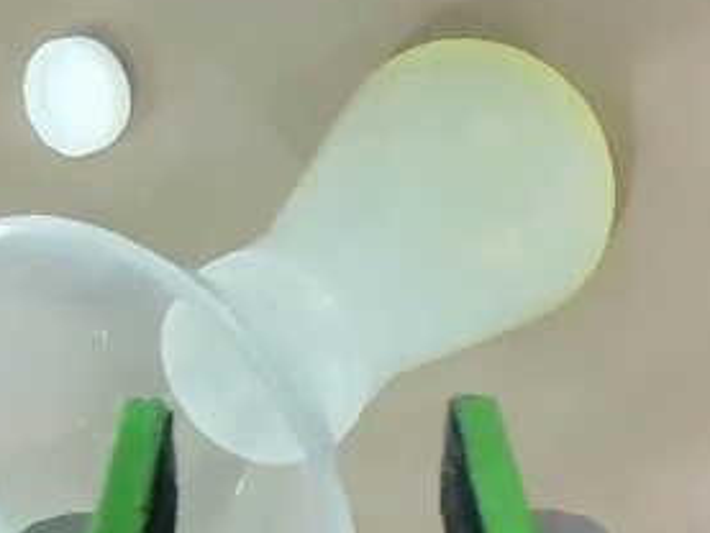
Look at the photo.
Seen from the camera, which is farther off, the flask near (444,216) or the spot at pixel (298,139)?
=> spot at pixel (298,139)
